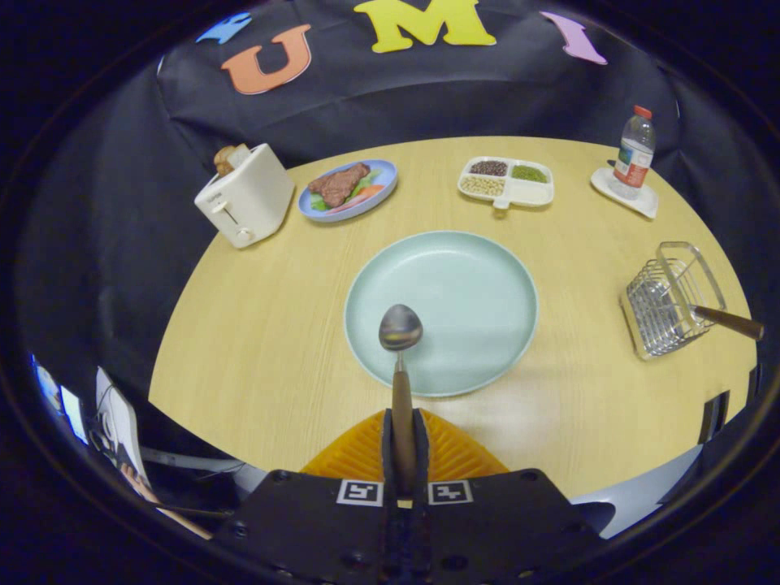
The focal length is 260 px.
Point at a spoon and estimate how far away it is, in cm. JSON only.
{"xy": [400, 341], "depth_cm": 20.4}
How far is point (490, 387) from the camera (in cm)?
22.3
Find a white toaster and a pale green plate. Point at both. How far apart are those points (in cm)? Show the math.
White toaster: at (245, 203), depth ≈ 34.8 cm
Pale green plate: at (469, 284), depth ≈ 28.8 cm
Offset in the image plane ≈ 38.2 cm
Depth offset = 34.8 - 28.8 = 6.0 cm
Straight-line distance = sqrt(offset in the image plane^2 + depth offset^2) = sqrt(38.2^2 + 6.0^2) = 38.7 cm
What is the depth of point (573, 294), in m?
0.26
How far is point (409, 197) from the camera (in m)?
0.43
